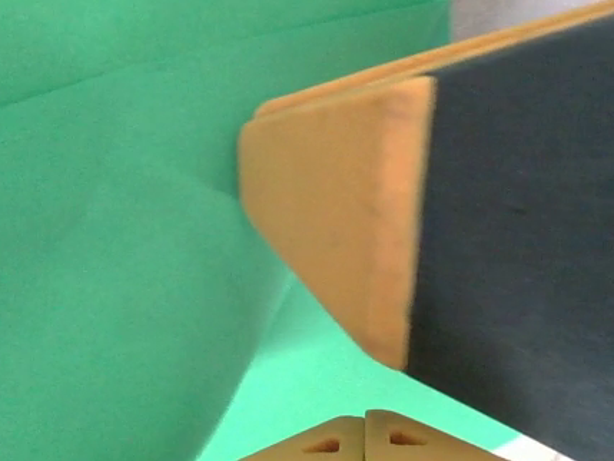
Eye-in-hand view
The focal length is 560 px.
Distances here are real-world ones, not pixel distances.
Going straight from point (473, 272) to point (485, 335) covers 0.8 centimetres.
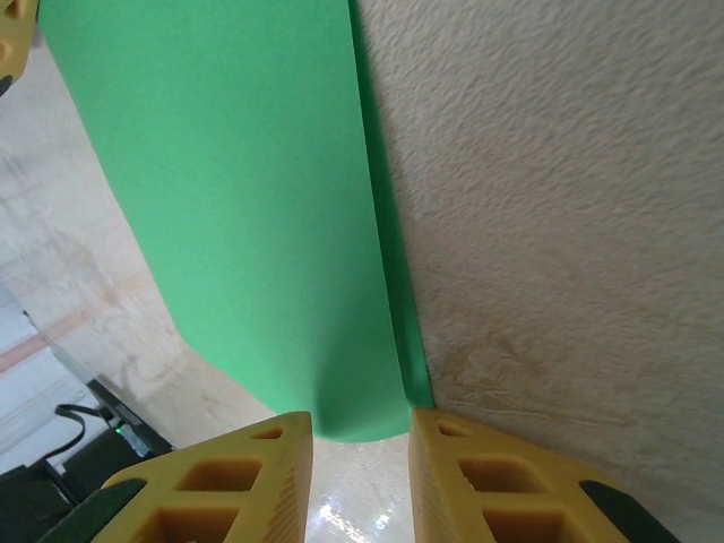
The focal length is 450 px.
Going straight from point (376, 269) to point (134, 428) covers 42.4 centimetres.
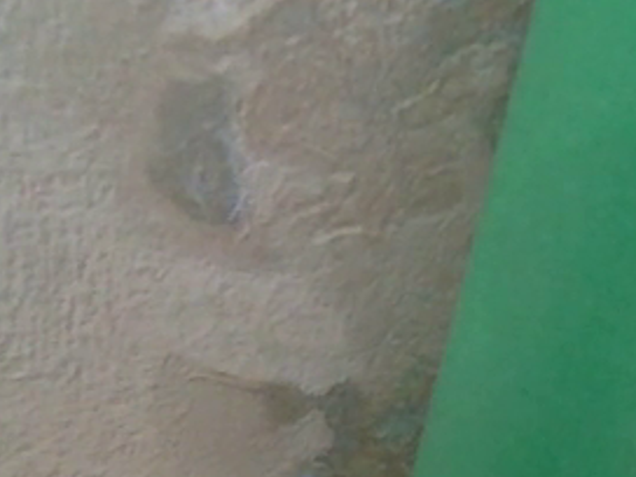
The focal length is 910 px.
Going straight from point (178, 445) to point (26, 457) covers 1.2 centimetres.
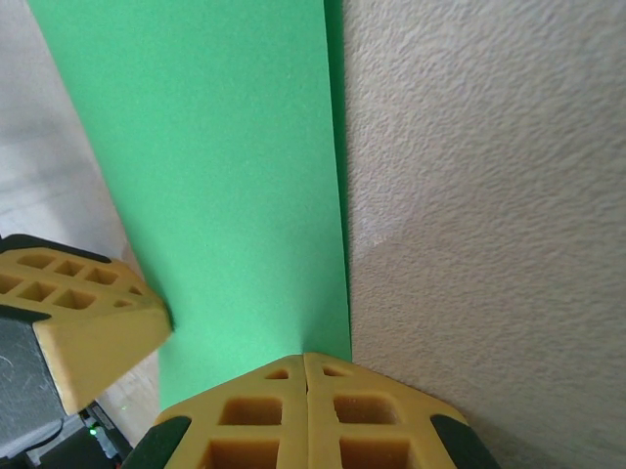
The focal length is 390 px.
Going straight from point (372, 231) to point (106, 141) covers 9.6 centimetres.
